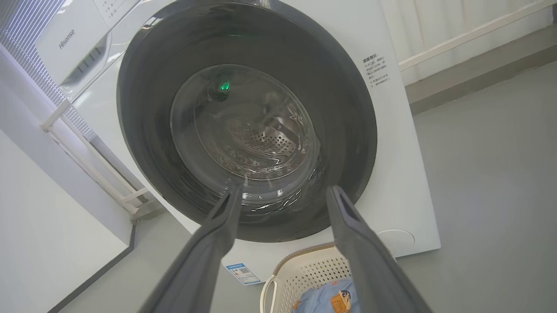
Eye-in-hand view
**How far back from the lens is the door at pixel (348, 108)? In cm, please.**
About 31.5 cm

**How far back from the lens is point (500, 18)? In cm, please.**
About 89.5 cm

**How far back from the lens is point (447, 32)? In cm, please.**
About 98.7 cm

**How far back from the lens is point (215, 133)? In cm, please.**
About 45.1 cm

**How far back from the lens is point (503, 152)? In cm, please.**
About 64.3 cm

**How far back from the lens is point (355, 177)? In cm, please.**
About 37.2 cm

